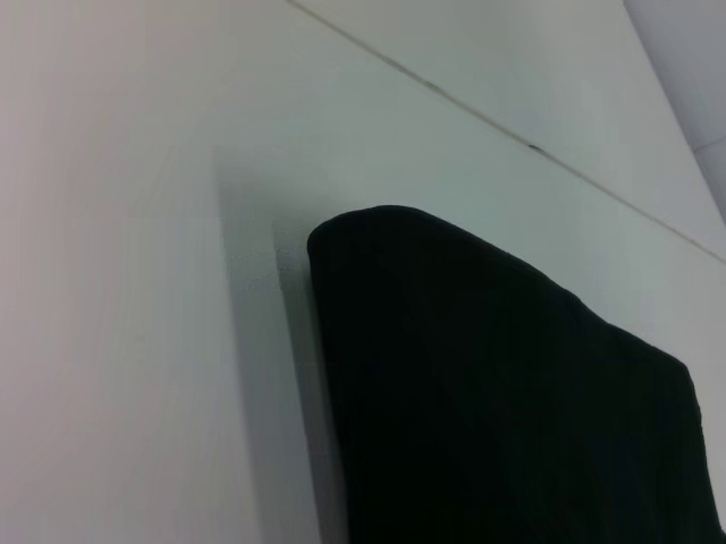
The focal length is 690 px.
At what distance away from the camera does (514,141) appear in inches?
16.86

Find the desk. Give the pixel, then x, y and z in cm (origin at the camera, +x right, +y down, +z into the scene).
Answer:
[137,283], at (-5.8, 0.2, 18.6)

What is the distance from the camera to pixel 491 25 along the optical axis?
19.24 inches

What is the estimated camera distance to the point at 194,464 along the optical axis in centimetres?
17.5

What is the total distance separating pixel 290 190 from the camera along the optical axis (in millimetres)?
250

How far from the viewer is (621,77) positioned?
698 mm

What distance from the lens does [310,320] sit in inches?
8.96

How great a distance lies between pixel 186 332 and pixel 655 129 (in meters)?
0.640

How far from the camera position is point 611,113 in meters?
0.615

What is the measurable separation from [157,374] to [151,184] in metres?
0.059

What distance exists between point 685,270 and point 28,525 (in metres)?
0.553

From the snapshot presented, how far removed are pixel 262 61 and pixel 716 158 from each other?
2.238 ft

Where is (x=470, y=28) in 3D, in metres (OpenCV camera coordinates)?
(0.075, -0.162, 0.455)

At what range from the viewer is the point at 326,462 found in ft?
0.678

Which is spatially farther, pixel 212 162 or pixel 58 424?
pixel 212 162

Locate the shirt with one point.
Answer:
(499, 396)

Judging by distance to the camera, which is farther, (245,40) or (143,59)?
(245,40)

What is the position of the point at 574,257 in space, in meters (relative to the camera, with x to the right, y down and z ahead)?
(0.131, -0.011, 0.416)

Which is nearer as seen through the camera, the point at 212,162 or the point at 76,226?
the point at 76,226
